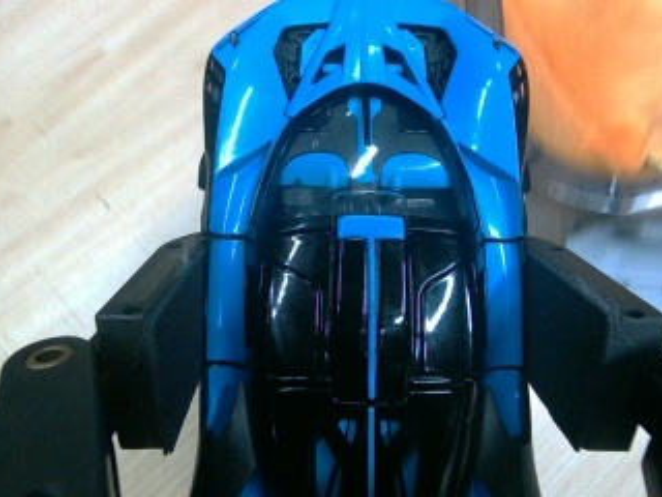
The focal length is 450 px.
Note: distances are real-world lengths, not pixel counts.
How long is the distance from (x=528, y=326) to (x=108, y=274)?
0.23m

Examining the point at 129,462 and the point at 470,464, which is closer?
the point at 470,464

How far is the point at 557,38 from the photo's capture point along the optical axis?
27.1 cm

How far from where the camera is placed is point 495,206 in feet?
0.27

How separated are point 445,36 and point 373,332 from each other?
57 mm

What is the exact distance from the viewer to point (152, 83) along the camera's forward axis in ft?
0.91

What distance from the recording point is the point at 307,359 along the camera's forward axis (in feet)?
0.25

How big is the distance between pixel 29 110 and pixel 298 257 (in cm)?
28.3

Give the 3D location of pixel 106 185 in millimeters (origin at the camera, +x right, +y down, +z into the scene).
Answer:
(-132, -37, 260)

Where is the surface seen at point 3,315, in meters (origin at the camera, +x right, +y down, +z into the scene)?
(-0.181, 0.037, 0.240)

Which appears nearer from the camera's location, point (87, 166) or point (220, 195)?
point (220, 195)

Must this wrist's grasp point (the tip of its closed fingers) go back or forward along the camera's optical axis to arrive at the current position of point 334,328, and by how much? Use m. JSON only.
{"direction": "back", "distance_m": 0.039}

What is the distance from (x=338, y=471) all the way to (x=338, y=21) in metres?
0.08

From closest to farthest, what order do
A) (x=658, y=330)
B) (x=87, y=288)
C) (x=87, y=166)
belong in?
(x=658, y=330) → (x=87, y=288) → (x=87, y=166)

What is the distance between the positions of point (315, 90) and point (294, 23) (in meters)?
0.01

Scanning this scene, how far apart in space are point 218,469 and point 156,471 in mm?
176

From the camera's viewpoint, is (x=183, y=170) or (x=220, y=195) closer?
(x=220, y=195)

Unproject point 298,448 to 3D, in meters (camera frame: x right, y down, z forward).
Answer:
(-0.005, 0.033, 0.074)

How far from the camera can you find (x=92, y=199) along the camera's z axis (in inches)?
10.14

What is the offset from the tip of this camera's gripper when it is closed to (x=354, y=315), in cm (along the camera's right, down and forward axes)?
(-0.2, 0.4, -3.9)

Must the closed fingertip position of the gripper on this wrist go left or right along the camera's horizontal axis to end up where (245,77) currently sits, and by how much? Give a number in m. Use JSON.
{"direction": "left", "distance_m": 0.022}

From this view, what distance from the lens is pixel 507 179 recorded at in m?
0.08

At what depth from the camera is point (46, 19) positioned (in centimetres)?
29.2

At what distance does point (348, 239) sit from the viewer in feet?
0.25

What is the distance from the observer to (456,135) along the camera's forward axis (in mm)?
82

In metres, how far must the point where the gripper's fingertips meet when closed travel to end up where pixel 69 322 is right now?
0.20

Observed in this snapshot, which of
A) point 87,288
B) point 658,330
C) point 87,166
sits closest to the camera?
point 658,330
